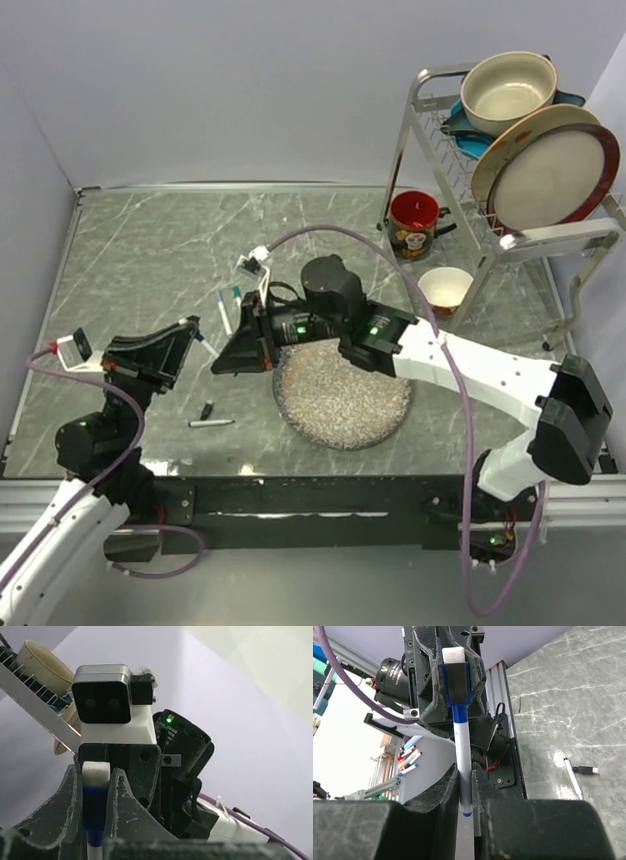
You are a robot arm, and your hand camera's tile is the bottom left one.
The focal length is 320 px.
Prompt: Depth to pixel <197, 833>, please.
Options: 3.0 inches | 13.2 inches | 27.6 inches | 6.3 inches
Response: 13.2 inches

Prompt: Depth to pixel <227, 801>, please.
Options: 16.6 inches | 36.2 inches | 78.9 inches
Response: 36.2 inches

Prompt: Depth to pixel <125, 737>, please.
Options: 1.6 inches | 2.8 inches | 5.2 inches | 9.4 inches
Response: 9.4 inches

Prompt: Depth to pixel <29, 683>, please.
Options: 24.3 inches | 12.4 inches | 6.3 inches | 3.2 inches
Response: 24.3 inches

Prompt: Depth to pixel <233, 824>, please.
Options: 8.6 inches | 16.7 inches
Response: 16.7 inches

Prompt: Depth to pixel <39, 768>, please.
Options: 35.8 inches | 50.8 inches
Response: 35.8 inches

